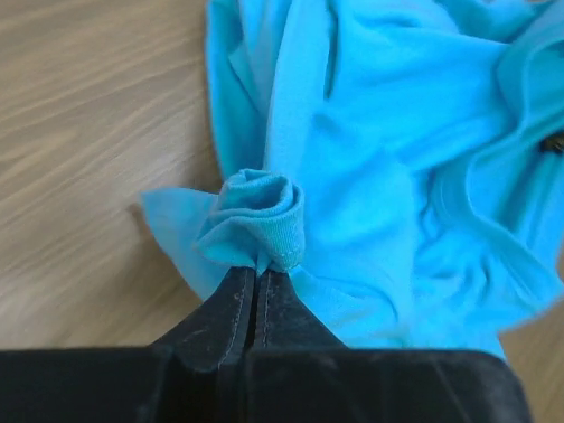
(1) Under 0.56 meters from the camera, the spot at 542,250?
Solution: Yes
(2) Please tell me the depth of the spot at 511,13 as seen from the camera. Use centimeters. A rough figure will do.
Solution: Around 29 centimeters.
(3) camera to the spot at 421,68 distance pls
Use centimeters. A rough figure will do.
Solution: Roughly 26 centimeters from the viewpoint.
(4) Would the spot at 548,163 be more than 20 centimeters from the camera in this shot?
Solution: Yes
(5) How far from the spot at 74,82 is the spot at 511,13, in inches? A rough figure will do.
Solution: It comes to 11 inches.
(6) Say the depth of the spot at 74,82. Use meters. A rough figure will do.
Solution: 0.22 meters from the camera.
